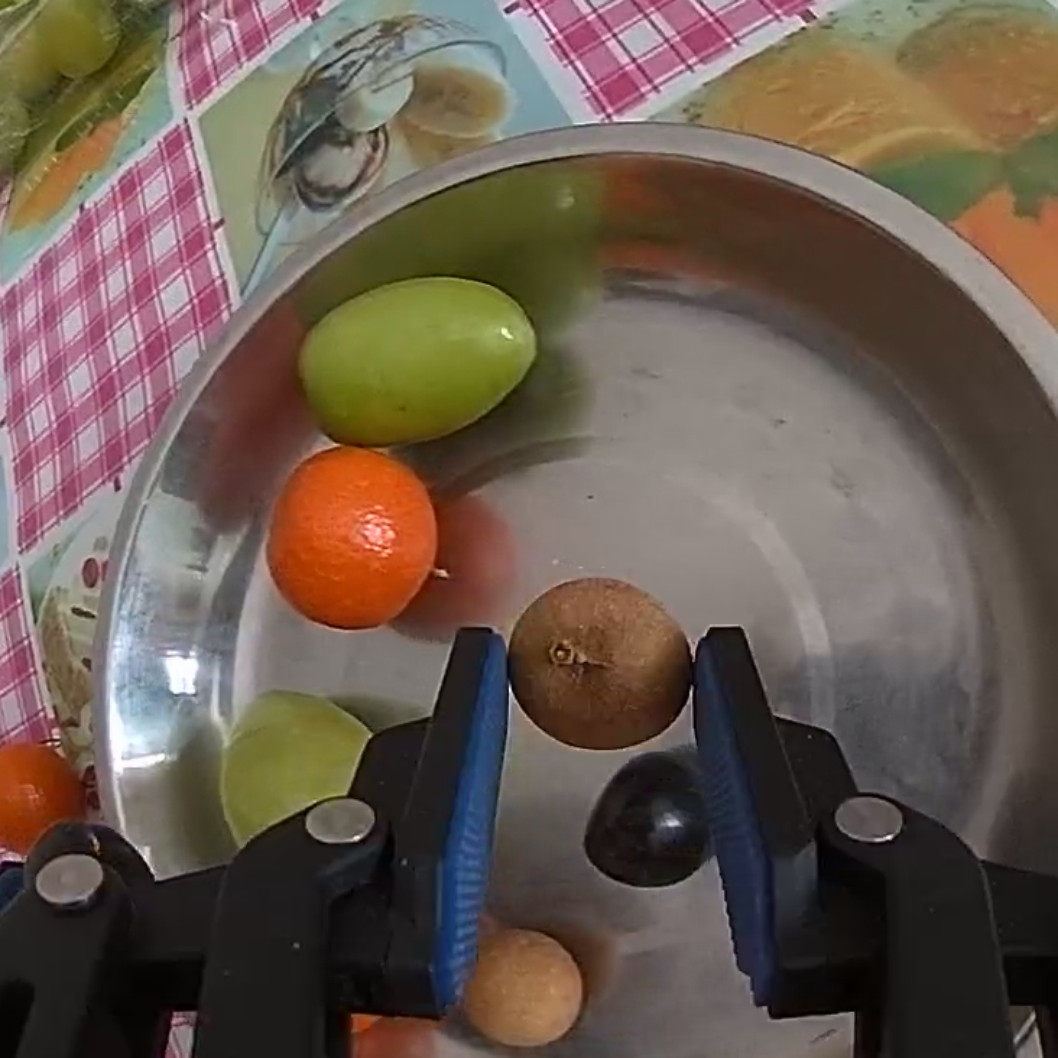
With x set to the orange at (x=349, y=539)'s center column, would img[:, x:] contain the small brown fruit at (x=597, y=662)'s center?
Yes.

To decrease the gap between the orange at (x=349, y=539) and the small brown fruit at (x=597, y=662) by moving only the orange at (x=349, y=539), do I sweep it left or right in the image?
Right.

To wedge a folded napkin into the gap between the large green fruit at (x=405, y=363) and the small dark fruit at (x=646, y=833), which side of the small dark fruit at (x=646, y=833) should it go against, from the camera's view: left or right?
Left.

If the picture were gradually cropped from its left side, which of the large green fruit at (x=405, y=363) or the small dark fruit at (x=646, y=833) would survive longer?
The small dark fruit.

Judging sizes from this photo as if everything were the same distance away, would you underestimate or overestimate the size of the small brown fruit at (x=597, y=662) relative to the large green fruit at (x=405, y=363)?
Overestimate.

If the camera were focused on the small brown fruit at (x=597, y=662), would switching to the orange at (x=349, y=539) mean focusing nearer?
No.

